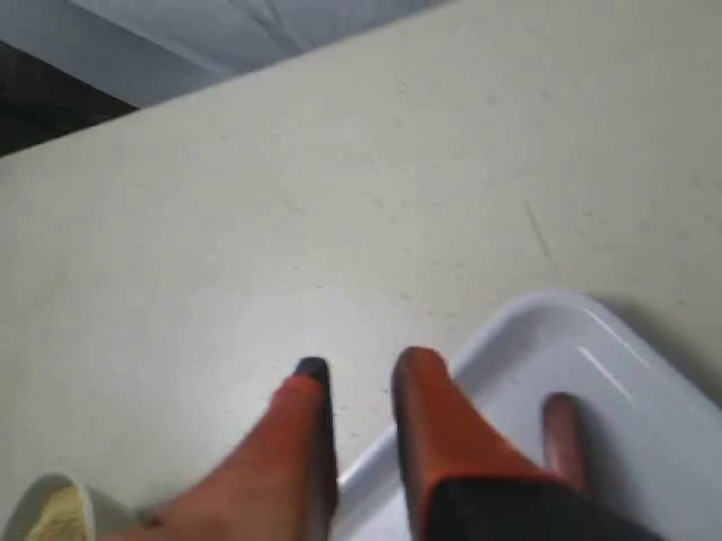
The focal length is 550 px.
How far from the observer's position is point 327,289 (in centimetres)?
30.6

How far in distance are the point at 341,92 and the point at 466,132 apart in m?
0.108

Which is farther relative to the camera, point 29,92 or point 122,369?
point 29,92

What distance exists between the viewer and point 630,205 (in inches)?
8.32

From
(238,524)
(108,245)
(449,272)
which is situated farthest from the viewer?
(108,245)

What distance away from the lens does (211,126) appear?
0.451 meters

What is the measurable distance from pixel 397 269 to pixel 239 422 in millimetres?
132

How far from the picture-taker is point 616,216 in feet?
0.700

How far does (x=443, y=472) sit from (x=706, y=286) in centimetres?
15.4

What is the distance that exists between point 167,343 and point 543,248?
275 mm

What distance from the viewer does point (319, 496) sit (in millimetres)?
100

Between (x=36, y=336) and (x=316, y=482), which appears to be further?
(x=36, y=336)

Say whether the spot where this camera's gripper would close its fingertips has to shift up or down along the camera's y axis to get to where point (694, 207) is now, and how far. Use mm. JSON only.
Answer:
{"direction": "up", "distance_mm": 47}

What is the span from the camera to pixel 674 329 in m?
0.189

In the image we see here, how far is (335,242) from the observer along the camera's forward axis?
0.313 metres

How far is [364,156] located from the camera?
1.042ft

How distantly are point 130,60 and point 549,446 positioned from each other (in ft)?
2.539

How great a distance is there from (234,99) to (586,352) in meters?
0.334

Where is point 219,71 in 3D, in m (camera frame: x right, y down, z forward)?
(-0.183, -0.229, 0.730)

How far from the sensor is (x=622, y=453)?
190 mm

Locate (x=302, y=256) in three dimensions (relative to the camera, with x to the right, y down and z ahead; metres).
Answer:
(-0.034, 0.006, 0.328)

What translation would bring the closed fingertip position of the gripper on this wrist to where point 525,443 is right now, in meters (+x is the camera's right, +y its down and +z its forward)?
(0.061, 0.041, 0.092)

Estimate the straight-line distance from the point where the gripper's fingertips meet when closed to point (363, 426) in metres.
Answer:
0.151

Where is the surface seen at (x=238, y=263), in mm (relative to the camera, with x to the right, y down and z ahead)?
(-80, 11, 368)

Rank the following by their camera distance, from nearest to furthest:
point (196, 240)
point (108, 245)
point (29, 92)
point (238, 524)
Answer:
1. point (238, 524)
2. point (196, 240)
3. point (108, 245)
4. point (29, 92)

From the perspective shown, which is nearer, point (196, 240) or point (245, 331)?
point (245, 331)

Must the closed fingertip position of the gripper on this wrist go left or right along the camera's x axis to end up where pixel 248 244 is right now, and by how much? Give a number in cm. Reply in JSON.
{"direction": "left", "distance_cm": 7.5}
